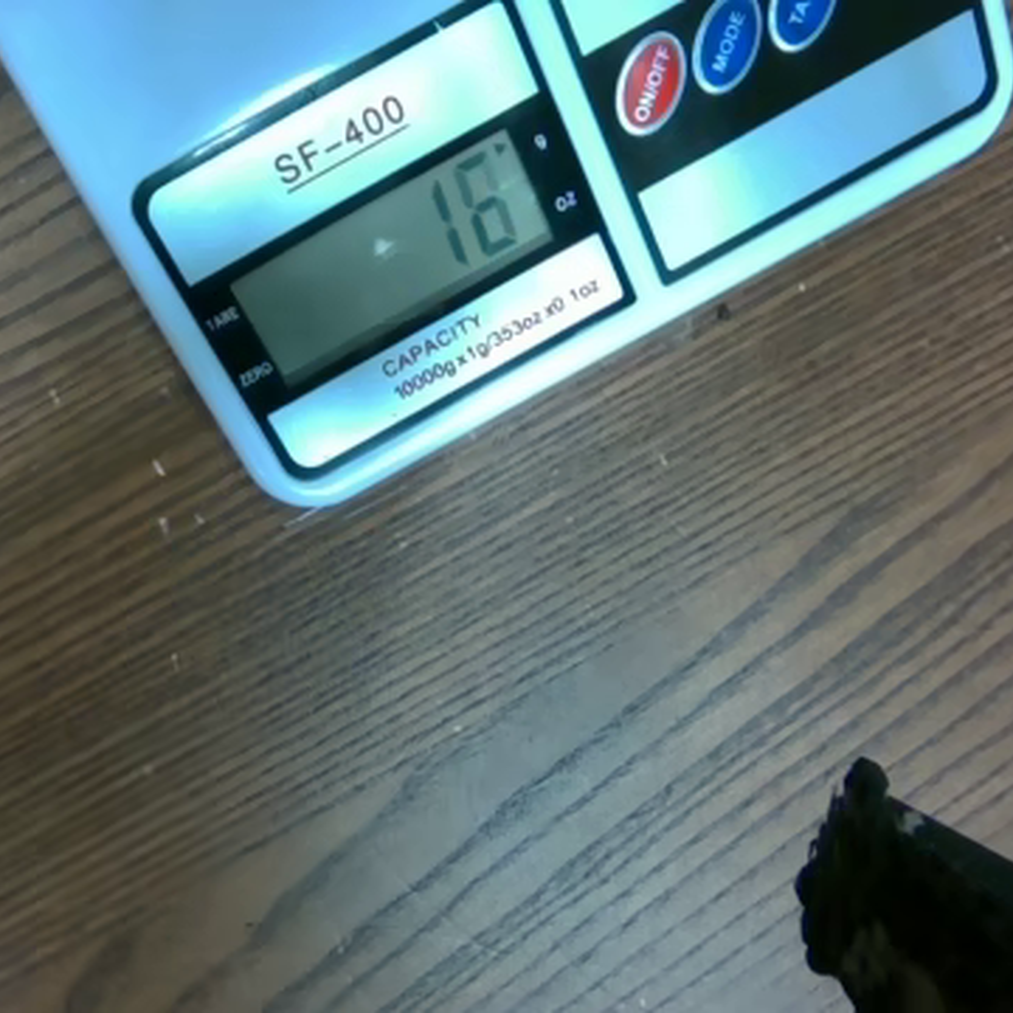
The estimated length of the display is 2.0 inches.
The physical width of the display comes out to 0.7 inches.
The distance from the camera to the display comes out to 5.9 inches.
